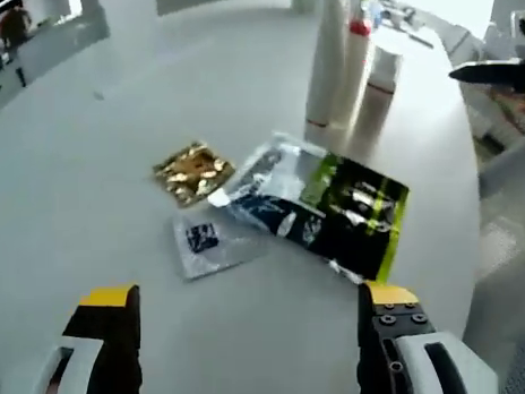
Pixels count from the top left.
How broad is the gold sachet at (190, 171)? Roughly is fine. approx. 6 centimeters
Which one is closer up, the gold sachet at (190, 171) or the small grey sachet at (212, 242)? the small grey sachet
How far is the black-and-green foil pouch from where the picture was taken? Roughly is fine. approx. 19 centimeters
